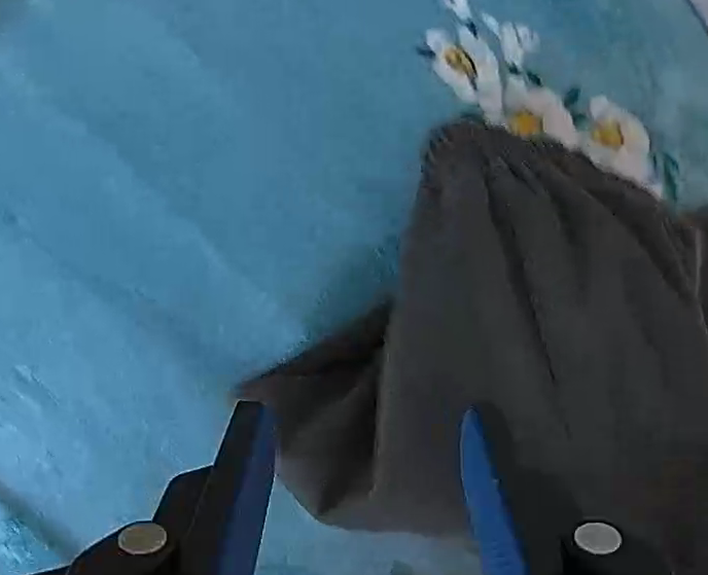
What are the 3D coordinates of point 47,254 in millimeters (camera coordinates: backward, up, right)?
(-307, 16, -162)

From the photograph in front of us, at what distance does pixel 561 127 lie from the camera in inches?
16.07

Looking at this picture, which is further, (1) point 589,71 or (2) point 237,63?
(1) point 589,71

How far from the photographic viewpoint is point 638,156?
431 mm

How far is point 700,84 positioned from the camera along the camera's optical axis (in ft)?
1.494

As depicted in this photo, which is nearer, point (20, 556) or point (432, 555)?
point (20, 556)

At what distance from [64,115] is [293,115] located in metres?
0.130

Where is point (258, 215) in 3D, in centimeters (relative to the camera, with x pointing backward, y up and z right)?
(-34.5, 4.0, -5.3)

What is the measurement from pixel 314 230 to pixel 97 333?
13.3 cm

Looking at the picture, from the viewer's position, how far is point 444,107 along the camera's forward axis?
0.381 metres

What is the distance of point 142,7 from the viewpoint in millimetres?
320

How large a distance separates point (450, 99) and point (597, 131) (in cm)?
11.8

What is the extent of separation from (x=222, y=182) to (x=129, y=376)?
0.386 feet

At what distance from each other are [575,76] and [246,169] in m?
0.243

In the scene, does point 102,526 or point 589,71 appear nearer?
point 102,526

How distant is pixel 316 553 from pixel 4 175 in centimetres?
28.1

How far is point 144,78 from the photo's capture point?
1.057 feet

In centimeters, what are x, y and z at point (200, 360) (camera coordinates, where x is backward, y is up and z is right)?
(-33.5, -4.0, -8.3)

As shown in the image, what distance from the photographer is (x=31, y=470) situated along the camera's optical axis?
0.989 ft

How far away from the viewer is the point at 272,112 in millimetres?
347

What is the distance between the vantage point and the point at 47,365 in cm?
30.7
